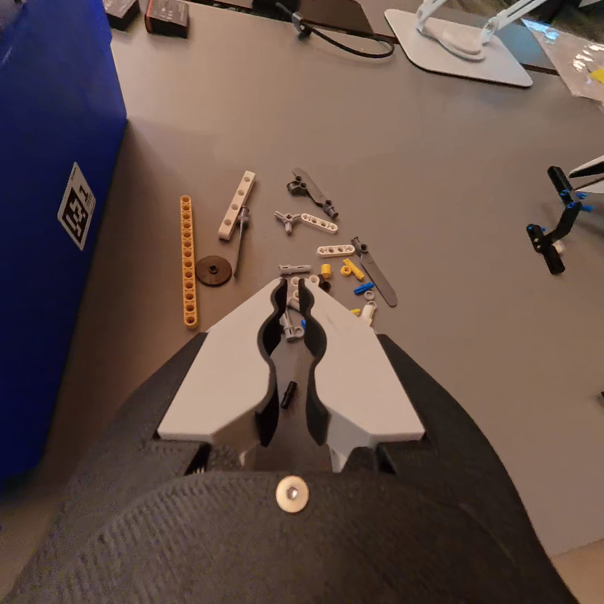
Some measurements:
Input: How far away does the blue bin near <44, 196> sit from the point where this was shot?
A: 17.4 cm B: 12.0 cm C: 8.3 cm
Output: B
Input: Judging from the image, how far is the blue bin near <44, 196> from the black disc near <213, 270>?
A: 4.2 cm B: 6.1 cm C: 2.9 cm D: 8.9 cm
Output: D
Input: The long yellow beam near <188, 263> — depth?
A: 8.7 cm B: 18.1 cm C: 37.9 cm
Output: B
